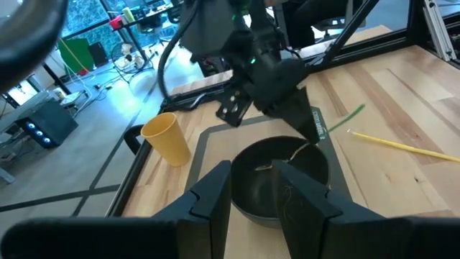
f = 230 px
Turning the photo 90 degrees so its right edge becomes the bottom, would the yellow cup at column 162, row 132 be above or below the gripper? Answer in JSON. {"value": "above"}
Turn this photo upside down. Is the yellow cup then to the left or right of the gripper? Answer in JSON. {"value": "right"}
